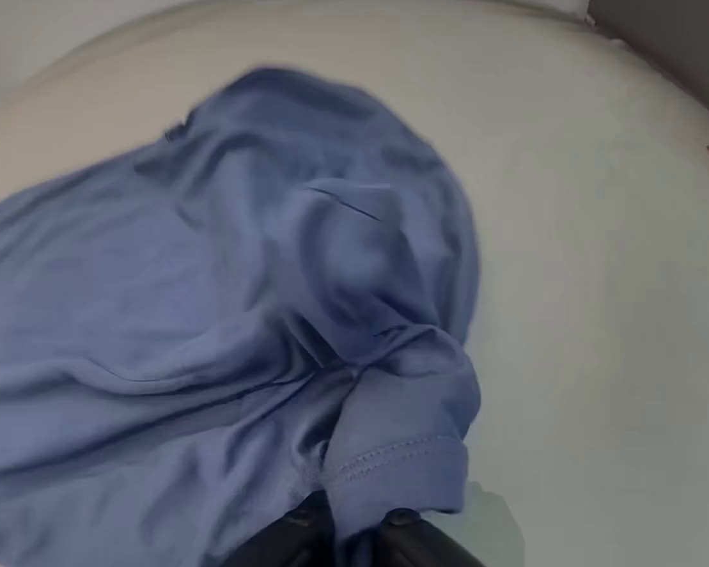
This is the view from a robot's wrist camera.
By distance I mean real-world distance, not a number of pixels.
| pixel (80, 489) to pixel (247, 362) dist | 4.9 inches |
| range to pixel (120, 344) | 7.0 inches |
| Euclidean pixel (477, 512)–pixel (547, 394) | 2.8 inches |
